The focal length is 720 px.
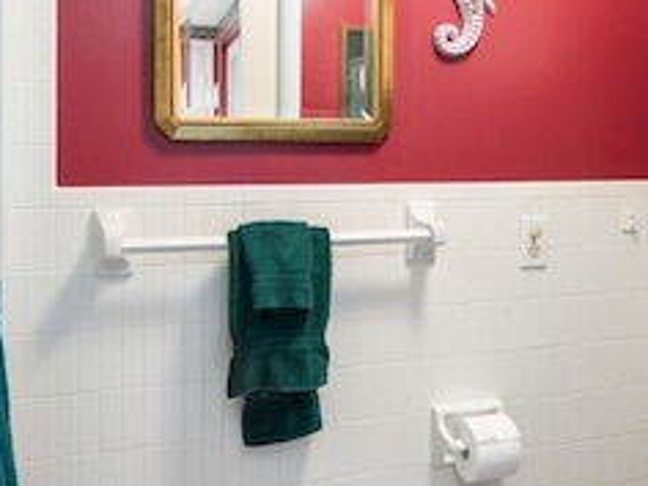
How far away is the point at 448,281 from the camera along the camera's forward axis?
1550 mm

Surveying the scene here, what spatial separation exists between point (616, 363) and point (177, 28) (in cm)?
123

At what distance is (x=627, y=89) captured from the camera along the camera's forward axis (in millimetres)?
1666

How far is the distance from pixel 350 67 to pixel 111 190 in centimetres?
53

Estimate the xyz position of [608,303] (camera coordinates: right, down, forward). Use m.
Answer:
(0.67, 0.14, 1.68)

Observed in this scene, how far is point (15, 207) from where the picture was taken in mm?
1310

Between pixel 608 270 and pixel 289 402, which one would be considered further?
pixel 608 270

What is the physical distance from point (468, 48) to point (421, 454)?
0.88 metres

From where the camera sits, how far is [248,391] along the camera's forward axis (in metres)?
1.37

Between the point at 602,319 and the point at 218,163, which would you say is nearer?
the point at 218,163

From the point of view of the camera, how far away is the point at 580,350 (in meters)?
1.66

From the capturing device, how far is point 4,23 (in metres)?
1.28

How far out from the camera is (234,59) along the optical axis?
1387 mm

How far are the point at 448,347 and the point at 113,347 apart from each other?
69 cm

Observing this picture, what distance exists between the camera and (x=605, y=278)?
1.67 m

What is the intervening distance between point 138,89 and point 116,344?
48cm

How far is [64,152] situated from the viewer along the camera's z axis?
1.33m

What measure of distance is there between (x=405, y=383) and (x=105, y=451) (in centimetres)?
61

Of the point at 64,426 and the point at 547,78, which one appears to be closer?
the point at 64,426

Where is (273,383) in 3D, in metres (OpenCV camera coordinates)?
(-0.09, 0.26, 1.37)

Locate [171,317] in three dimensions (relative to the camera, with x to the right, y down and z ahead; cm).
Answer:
(-29, 14, 140)
